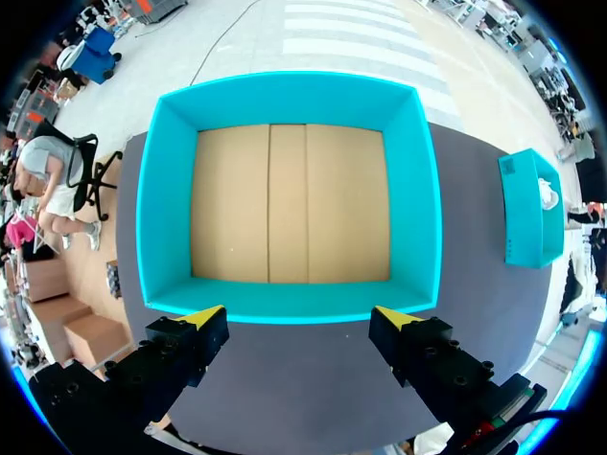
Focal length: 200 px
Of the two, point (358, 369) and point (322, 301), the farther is point (358, 369).
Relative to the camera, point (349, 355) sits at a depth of 33.4 cm.
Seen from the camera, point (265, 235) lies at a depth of 33.0 cm.
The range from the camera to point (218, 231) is 32.8 cm.
